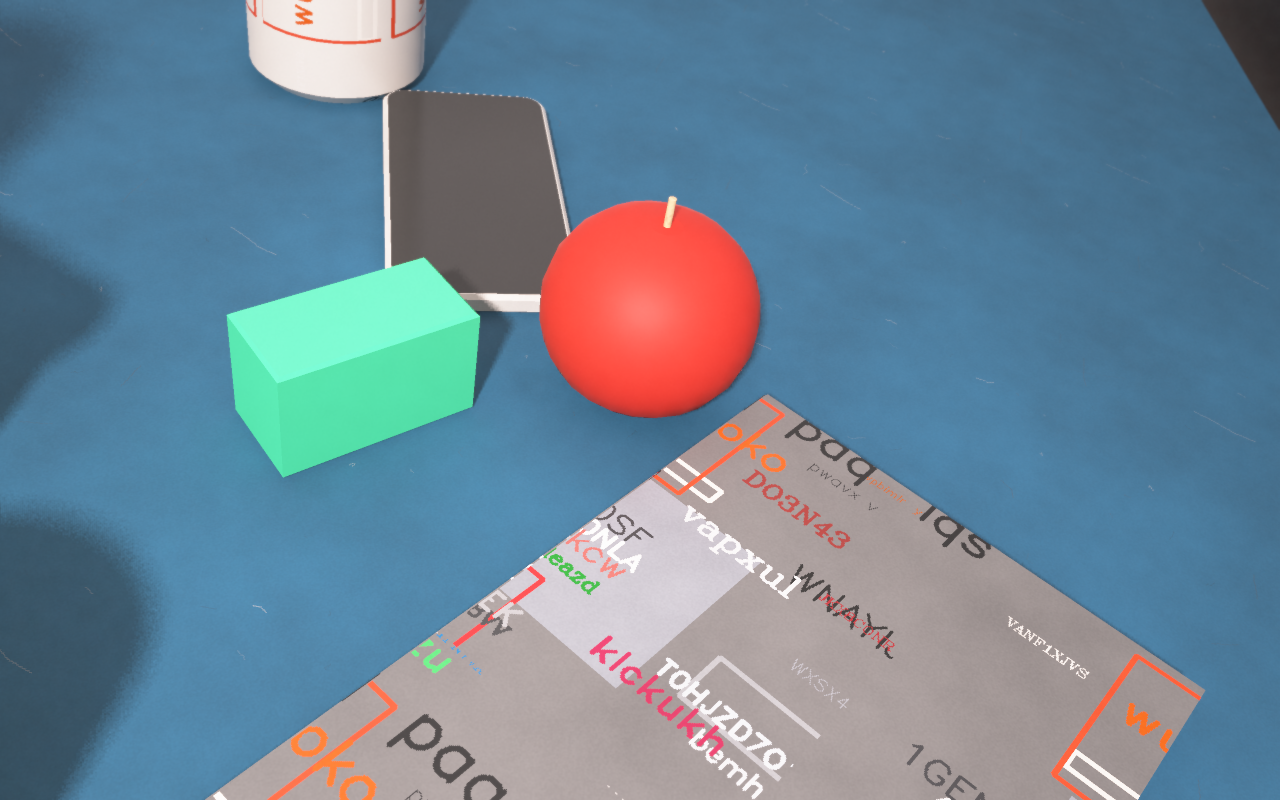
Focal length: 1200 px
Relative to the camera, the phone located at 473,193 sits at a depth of 48 cm.
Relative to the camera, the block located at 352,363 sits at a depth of 35 cm.
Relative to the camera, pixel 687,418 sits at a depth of 41 cm.
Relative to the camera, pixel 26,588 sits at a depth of 32 cm.
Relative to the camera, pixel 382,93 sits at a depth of 53 cm.
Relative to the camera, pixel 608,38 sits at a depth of 62 cm.
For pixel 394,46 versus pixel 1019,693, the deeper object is pixel 394,46.
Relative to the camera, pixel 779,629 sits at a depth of 33 cm.
